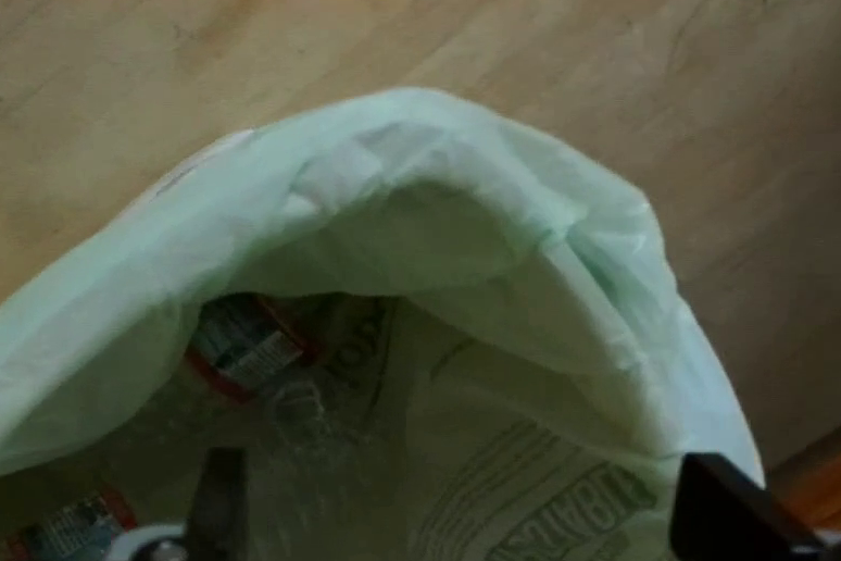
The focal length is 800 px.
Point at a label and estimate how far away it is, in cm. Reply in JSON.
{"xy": [246, 346], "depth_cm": 31.1}
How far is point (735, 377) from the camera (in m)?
0.465
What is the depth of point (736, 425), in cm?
21.4
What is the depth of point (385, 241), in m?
0.197
